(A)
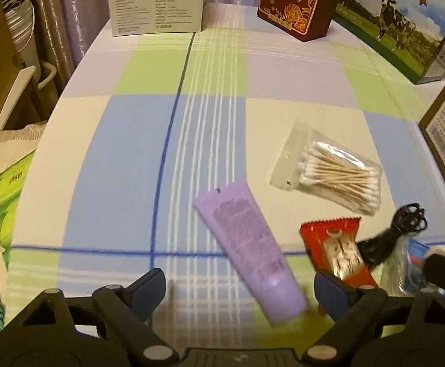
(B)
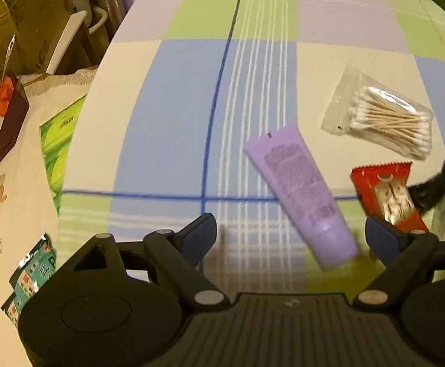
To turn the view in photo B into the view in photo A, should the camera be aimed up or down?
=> up
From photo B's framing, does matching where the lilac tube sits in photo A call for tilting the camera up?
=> yes
